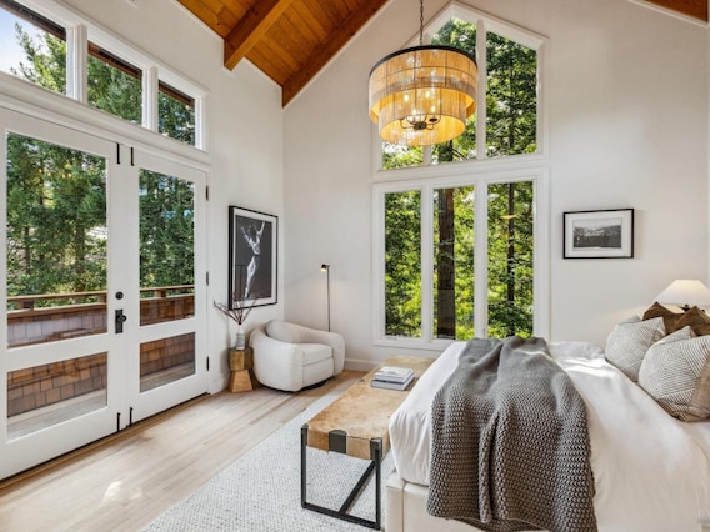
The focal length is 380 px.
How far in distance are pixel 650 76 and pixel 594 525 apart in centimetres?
399

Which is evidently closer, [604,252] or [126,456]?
[126,456]

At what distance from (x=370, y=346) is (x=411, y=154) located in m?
2.40

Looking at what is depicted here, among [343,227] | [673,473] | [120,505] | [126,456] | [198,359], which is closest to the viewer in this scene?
[673,473]

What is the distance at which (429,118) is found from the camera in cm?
232

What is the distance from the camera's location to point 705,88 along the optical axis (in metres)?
3.48

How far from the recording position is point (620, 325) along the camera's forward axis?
257 centimetres

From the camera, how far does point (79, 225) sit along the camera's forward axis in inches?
104

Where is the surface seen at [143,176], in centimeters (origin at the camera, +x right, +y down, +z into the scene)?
(-179, -75, 311)

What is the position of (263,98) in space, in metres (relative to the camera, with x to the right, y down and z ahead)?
(-1.16, -2.10, 4.67)

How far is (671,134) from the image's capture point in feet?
11.7

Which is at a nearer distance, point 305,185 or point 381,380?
point 381,380

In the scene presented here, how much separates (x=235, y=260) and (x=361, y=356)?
6.39ft

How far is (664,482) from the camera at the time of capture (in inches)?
54.7

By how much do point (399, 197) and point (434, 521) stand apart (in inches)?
140

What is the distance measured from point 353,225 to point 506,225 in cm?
178

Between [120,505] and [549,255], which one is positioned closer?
[120,505]

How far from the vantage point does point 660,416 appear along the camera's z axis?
1586 mm

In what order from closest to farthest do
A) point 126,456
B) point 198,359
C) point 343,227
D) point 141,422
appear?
point 126,456 < point 141,422 < point 198,359 < point 343,227

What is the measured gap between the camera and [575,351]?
8.91 ft

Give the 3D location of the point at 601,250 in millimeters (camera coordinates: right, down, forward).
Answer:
(2390, -152, 3749)

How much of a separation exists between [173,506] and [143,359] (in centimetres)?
146

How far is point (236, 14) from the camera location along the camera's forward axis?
3.84m
